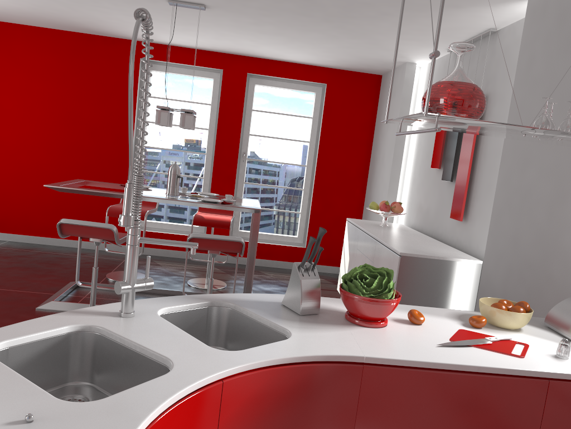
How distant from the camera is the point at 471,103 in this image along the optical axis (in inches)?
63.7

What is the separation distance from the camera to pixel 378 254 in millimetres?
3948

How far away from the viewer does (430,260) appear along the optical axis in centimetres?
348

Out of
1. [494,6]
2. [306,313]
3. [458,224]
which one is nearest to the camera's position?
[306,313]

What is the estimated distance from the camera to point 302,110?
6.35 meters

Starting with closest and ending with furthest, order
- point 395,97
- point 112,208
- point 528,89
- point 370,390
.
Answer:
point 370,390 < point 528,89 < point 112,208 < point 395,97

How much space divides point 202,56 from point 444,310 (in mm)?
4874

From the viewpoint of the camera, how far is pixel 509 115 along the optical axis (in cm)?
311

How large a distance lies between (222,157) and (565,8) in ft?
13.9

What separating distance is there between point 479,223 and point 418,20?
163 centimetres

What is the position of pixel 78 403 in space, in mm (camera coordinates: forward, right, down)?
(1043, -437, 398)

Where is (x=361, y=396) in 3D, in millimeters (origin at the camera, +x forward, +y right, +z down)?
(1508, 232, 553)

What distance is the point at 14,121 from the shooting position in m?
5.95

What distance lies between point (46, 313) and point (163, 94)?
3.25 meters

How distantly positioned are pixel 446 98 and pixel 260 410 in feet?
3.72

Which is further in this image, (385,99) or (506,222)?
(385,99)

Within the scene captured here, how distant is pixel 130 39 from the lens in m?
5.95

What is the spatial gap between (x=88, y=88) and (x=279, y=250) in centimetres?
308

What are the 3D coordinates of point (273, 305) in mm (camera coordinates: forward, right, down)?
(1882, -46, 347)

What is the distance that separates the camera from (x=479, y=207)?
12.5ft

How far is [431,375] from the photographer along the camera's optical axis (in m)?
1.52

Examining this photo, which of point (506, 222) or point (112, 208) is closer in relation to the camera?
point (506, 222)
